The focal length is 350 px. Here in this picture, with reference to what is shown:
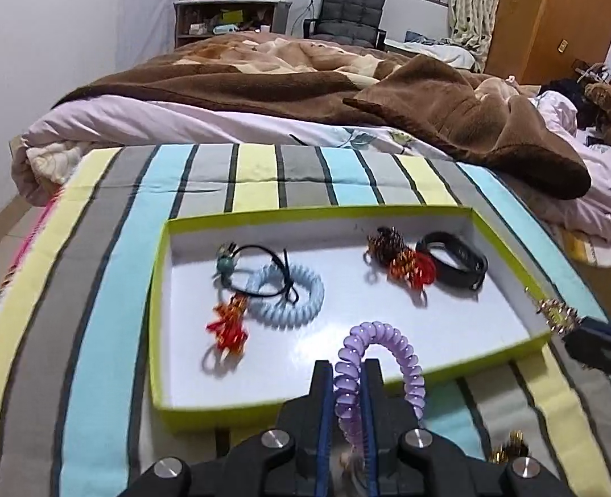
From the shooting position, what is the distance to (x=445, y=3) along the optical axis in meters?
2.04

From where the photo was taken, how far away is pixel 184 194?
335mm

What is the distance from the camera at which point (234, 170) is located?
368 millimetres

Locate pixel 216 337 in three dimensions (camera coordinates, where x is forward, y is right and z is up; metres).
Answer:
(0.200, -0.054, -0.052)

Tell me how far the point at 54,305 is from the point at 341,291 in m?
0.22

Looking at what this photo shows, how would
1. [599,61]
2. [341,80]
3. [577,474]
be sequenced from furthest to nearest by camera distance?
[599,61] > [341,80] > [577,474]

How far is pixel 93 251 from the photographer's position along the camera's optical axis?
10.37 inches

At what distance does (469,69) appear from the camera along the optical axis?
1999 millimetres

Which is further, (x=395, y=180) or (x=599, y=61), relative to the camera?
(x=599, y=61)

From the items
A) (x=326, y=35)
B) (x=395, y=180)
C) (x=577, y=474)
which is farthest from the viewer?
(x=326, y=35)

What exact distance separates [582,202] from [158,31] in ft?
7.77

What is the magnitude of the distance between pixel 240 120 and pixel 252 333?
454 mm

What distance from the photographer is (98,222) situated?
29.3 cm

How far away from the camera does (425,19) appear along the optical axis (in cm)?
211.1

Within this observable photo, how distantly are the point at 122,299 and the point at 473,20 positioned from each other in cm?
270.8

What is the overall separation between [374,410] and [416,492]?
2.8 cm

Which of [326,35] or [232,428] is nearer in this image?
[232,428]

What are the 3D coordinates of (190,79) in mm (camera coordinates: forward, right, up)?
(656, -249, 360)

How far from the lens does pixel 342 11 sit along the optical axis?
2081 mm

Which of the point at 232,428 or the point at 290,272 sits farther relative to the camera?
the point at 290,272

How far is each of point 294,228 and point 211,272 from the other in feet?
0.25

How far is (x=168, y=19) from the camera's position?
186.3 centimetres

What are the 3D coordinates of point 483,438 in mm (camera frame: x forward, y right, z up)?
(173, 108, -116)
